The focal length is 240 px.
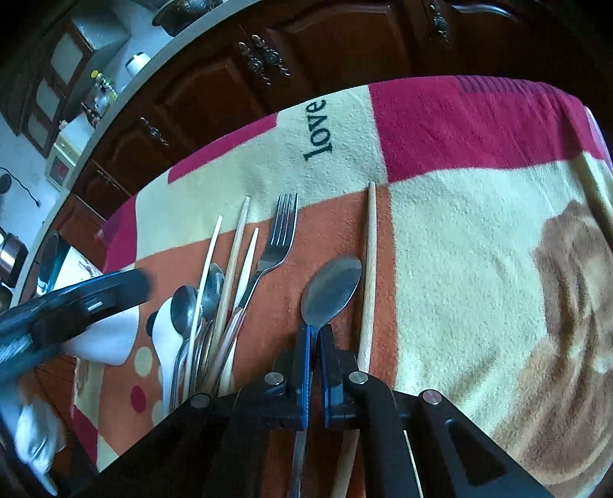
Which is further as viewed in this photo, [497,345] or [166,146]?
[166,146]

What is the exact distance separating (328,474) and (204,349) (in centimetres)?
11.4

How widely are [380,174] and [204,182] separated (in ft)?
0.58

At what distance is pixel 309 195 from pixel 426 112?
11.6cm

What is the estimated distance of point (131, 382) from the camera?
0.582ft

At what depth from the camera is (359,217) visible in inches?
6.07

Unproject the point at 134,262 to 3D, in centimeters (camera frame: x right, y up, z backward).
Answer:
(-26.2, 1.4, -28.5)

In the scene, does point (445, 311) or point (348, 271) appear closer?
point (445, 311)

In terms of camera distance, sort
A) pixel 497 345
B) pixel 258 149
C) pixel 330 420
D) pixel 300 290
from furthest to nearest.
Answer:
pixel 258 149, pixel 300 290, pixel 497 345, pixel 330 420

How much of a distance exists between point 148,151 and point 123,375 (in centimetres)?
76.6

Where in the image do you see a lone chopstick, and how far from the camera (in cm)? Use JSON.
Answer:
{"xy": [369, 268], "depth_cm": 13.3}

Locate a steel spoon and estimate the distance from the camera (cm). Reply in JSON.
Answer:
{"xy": [331, 285], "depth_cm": 13.9}

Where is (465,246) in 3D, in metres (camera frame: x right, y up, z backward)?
(0.091, 0.015, -0.116)

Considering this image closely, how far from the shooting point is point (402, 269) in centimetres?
12.8

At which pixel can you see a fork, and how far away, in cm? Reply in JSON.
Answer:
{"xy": [278, 238], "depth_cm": 17.7}

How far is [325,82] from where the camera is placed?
43.4cm

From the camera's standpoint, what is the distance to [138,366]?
18.3 centimetres

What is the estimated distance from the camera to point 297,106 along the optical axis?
0.17m

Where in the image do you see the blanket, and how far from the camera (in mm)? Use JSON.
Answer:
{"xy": [460, 230], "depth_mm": 120}

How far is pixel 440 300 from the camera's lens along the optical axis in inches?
4.36

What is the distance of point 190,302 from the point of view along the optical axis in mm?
168
